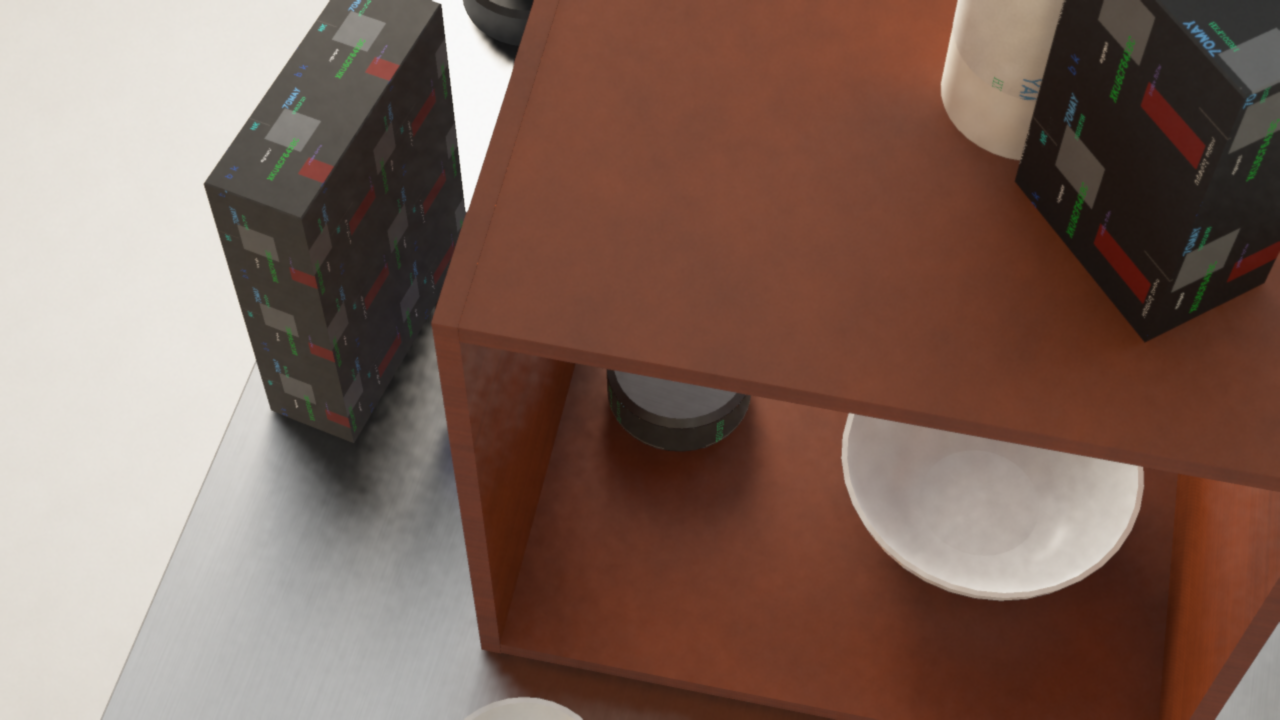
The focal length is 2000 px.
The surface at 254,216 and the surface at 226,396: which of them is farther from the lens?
Farther: the surface at 226,396

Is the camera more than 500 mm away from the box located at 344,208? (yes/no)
Yes.

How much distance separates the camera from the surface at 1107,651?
I'd say 1096 mm.

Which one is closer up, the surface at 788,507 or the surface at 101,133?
The surface at 788,507 is closest.

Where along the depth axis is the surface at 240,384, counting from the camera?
The surface at 240,384 sits about 1900 mm away.

